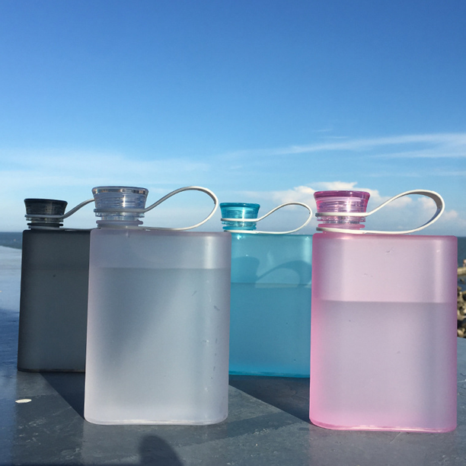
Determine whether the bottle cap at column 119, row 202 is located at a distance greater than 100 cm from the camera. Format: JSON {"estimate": false}
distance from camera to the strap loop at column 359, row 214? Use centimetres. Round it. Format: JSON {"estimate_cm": 65}
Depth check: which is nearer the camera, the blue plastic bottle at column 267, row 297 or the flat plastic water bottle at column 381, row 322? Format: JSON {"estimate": "flat plastic water bottle"}
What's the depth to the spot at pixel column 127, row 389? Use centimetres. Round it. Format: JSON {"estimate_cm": 64}
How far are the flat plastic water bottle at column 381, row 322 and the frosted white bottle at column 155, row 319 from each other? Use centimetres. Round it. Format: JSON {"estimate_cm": 18}
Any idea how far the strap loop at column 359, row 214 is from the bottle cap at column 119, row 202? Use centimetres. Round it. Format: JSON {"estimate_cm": 19}
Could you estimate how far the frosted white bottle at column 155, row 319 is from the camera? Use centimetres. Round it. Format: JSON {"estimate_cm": 64}
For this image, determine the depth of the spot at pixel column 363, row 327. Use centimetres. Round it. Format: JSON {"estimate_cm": 64}
